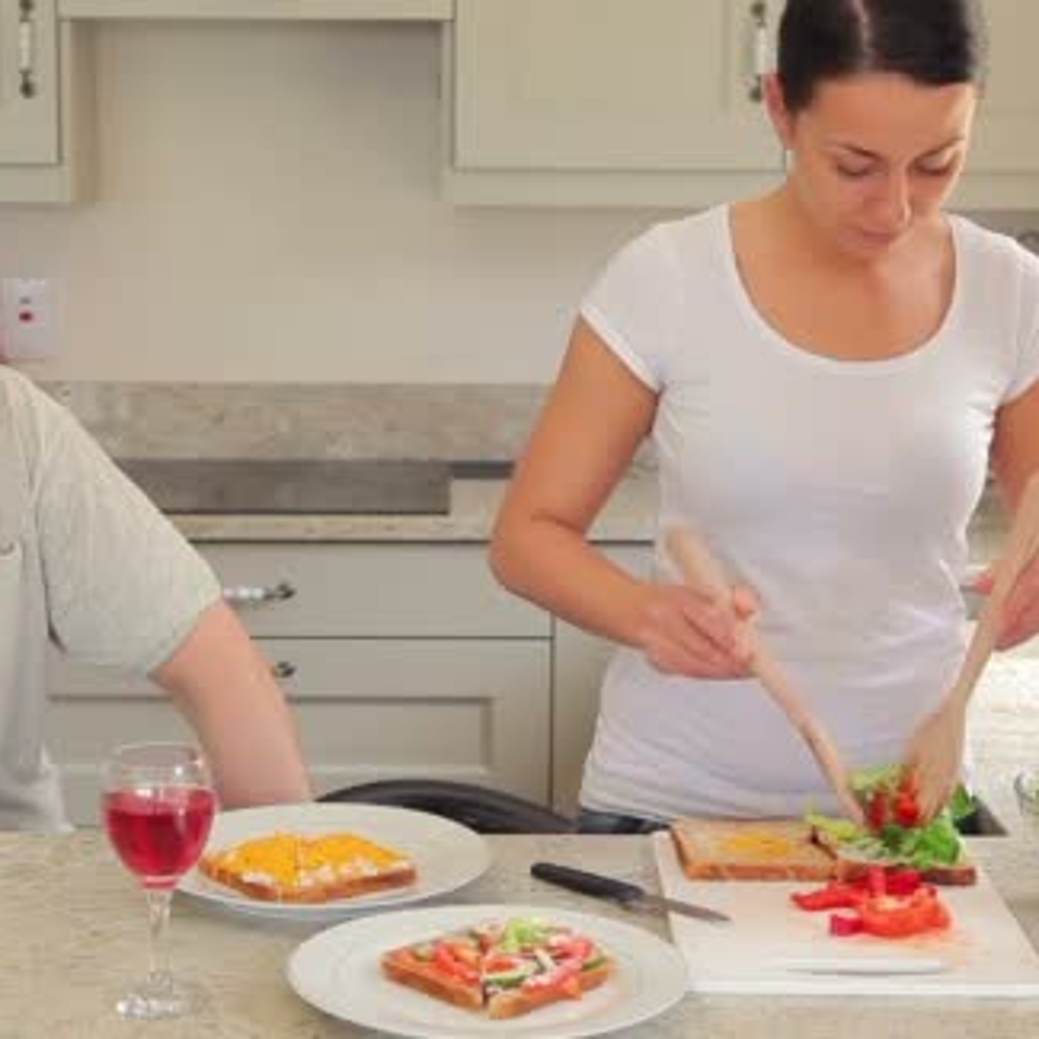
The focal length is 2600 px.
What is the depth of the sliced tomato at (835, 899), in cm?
173.7
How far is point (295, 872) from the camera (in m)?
1.78
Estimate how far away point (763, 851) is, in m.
1.83
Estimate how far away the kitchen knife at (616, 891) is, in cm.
179.3
